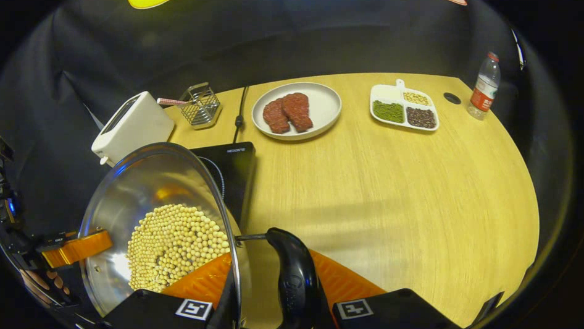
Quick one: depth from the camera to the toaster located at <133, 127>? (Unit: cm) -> Maybe 35.6 cm.
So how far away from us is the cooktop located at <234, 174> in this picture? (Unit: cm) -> About 29.8 cm.
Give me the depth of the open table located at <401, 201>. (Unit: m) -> Estimated at 0.275 m.
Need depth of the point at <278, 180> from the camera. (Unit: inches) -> It's 13.8 in away.
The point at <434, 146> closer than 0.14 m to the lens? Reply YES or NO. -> NO
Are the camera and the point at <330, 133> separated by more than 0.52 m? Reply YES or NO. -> NO
